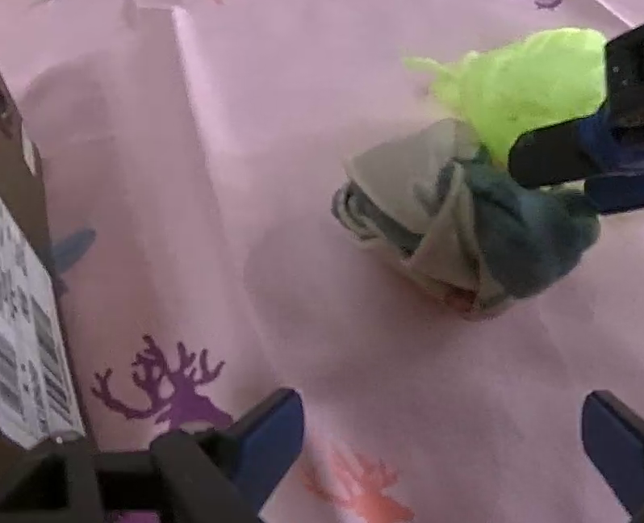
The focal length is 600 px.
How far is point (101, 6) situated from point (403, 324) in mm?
310

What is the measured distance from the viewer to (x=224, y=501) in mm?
79

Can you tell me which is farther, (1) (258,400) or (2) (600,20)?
(2) (600,20)

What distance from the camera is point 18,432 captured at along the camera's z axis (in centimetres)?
13.6

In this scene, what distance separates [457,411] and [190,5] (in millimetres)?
287

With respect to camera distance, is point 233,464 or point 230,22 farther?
point 230,22

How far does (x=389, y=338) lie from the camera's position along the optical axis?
204mm

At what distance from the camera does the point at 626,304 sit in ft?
0.650

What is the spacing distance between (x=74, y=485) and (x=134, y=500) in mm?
17

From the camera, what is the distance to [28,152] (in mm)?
260

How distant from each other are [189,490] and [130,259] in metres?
0.171

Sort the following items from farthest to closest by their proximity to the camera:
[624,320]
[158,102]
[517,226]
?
[158,102] > [624,320] > [517,226]

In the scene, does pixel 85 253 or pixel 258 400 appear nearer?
pixel 258 400

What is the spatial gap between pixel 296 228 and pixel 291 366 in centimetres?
5.8

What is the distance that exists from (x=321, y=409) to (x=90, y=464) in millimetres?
109

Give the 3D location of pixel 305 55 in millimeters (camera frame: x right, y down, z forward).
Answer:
(-11, -107, 302)

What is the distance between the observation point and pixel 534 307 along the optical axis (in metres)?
0.203

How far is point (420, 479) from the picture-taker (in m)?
0.175

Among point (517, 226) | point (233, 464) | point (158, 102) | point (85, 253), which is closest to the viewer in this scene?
point (233, 464)

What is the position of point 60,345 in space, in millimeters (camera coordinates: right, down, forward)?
(-97, 30, 204)

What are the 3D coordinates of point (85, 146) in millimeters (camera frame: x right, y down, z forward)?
(-122, -56, 285)

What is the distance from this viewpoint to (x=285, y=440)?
0.429 ft

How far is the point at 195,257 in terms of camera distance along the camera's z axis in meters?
0.233
